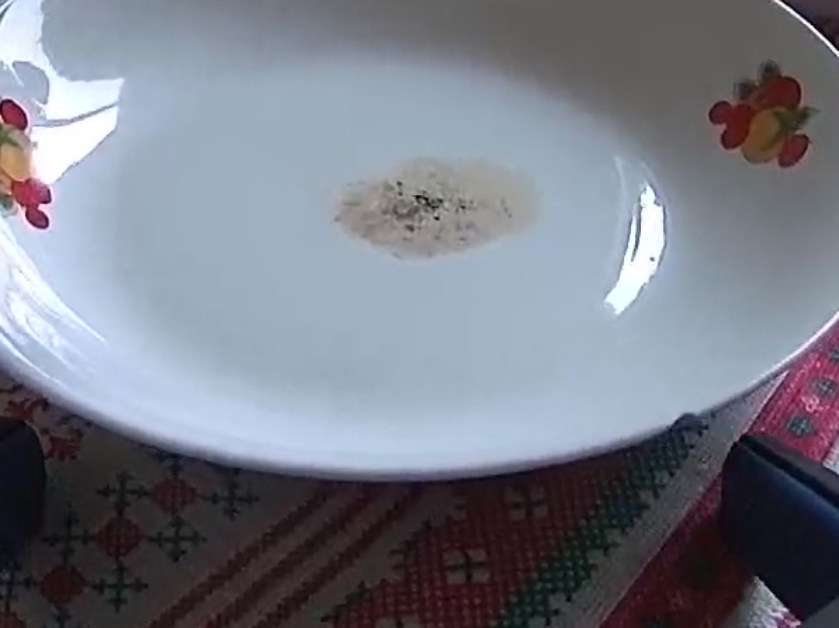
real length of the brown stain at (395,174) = 3.7 centimeters
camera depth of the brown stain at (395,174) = 21.1 centimeters
